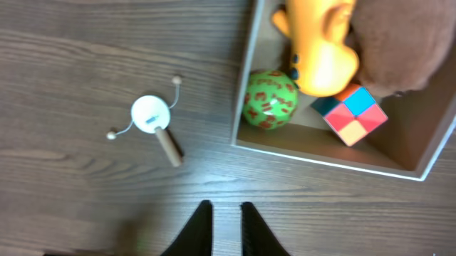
In gripper coordinates, how is the yellow toy @ [312, 23] offset from the fingertips?
(a) right by 7.5 centimetres, up by 6.6 centimetres and forward by 15.5 centimetres (b) right by 7.5 centimetres, down by 6.6 centimetres and forward by 15.5 centimetres (c) left by 7.5 centimetres, down by 6.6 centimetres and forward by 15.5 centimetres (d) left by 7.5 centimetres, up by 6.6 centimetres and forward by 15.5 centimetres
(a)

does the tool need to go right to center on the multicoloured cube @ [350, 111]
(a) No (b) Yes
(b)

How far forward until the jaws are level with the multicoloured cube @ [350, 111]?
(a) 65.0 centimetres (b) 15.9 centimetres (c) 32.1 centimetres
(b)

